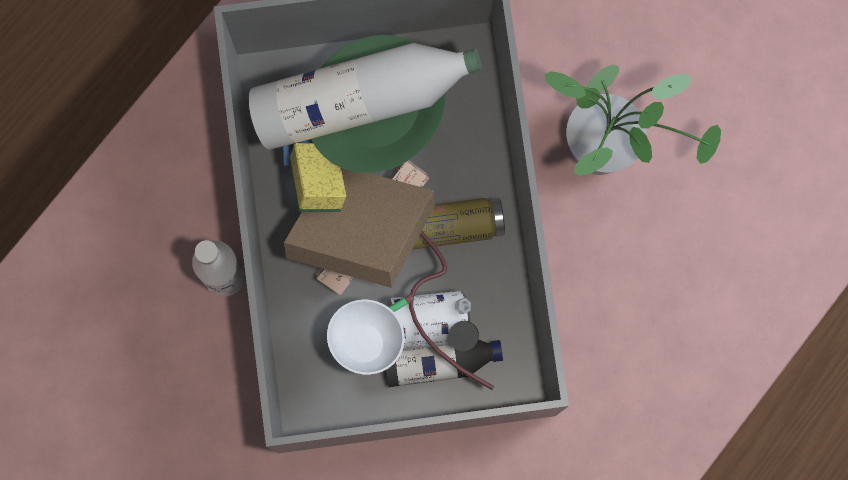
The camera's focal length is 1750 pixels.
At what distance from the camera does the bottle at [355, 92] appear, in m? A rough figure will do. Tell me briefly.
It's 2.3 meters away.
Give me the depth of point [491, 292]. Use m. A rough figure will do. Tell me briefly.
Its depth is about 2.5 meters.
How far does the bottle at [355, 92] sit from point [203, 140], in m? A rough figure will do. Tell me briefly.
I'd say 0.4 meters.
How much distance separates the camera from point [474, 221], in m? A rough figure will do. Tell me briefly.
About 2.5 meters.
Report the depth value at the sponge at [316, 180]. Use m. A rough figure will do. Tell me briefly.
Estimated at 2.4 meters.
